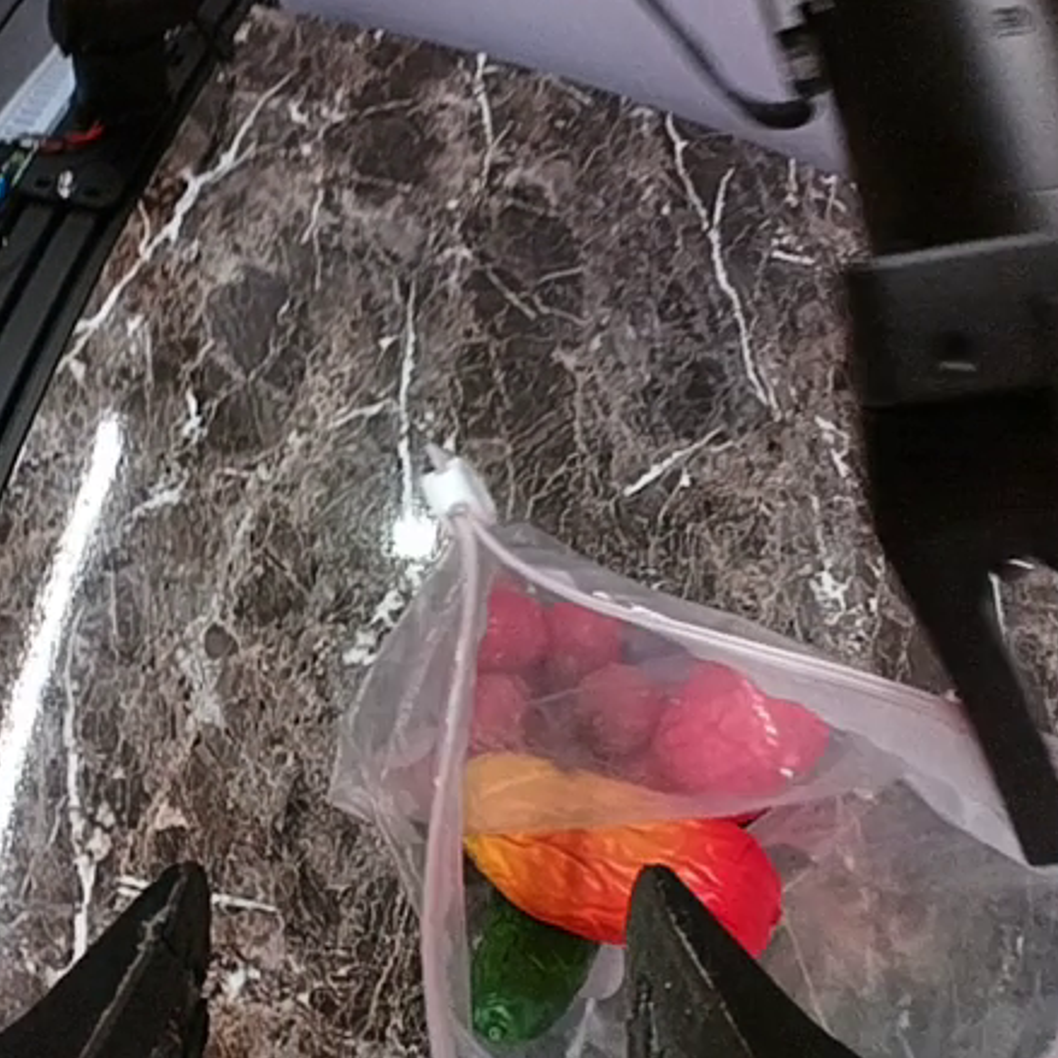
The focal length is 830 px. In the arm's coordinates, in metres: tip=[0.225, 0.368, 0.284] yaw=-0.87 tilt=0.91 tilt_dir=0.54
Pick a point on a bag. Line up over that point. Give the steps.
Bag: at (885, 921)
Where the gripper would land: (293, 870)
Error right in the image ≈ 0.320 m
Error up in the image ≈ -0.053 m
Image right, in the arm's axes = (cos(yaw), sin(yaw)) = (cos(-0.87), sin(-0.87)) = (0.645, -0.764)
Image up, in the arm's axes = (-sin(yaw), cos(yaw)) = (0.764, 0.645)
Move = error right × image right + error up × image up = 0.320 × (0.645, -0.764) + (-0.053) × (0.764, 0.645) = (0.166, -0.279) m
Goal = tip + move = (0.225, 0.368) + (0.166, -0.279) = (0.391, 0.089) m
Length of the move = √(0.166² + (-0.279)²) = 0.325 m
Lined up before moving (within 0.02 m)? 0.325 ≥ 0.02, so no
